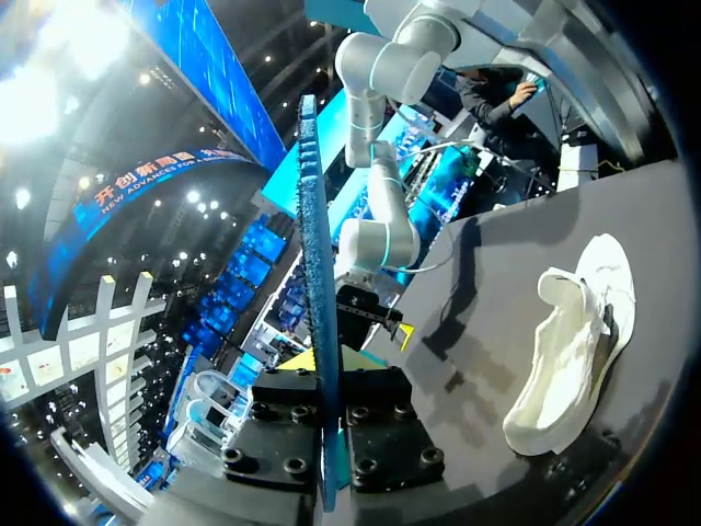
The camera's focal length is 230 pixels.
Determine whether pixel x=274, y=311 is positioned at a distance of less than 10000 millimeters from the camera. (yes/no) Yes
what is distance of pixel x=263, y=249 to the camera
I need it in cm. Roughly 641.2 centimeters from the viewpoint.
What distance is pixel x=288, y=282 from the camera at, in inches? The camera is 258.6 inches from pixel x=288, y=282.
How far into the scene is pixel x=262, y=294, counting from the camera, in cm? Maybe 642.3 centimeters.
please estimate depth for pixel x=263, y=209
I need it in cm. I'd say 642.5 centimeters.
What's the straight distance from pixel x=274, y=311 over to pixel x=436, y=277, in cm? About 633.2 centimeters apart.
